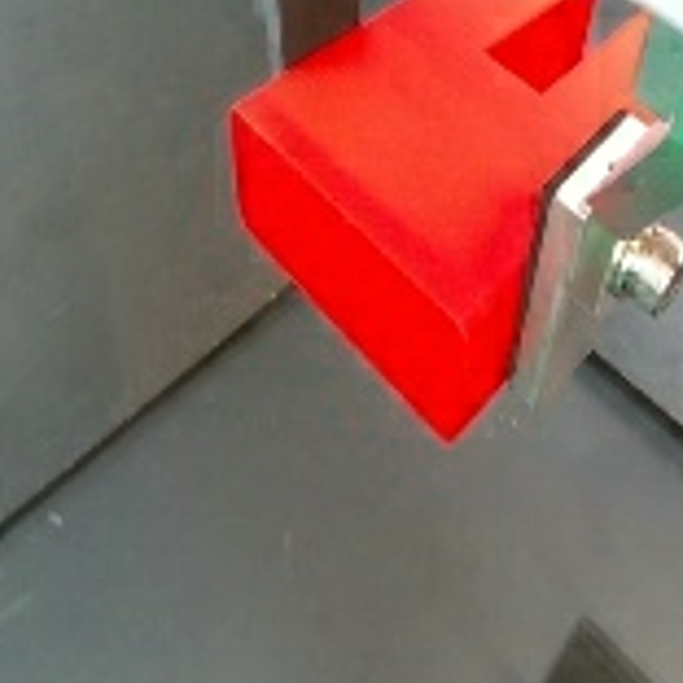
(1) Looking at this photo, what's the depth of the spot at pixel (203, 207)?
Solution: 36.1 centimetres
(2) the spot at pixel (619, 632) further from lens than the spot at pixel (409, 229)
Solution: yes
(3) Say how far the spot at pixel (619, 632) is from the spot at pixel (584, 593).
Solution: 1.9 centimetres
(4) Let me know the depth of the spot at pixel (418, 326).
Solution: 12.3 centimetres
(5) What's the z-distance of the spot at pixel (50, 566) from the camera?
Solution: 30.8 centimetres
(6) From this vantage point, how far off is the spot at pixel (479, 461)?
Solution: 34.1 centimetres
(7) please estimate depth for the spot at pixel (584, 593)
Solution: 30.7 centimetres
